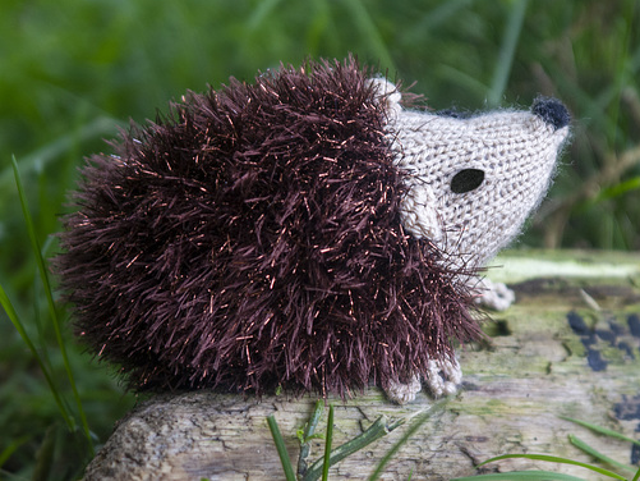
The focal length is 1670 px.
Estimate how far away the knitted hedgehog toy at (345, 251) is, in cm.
45.8
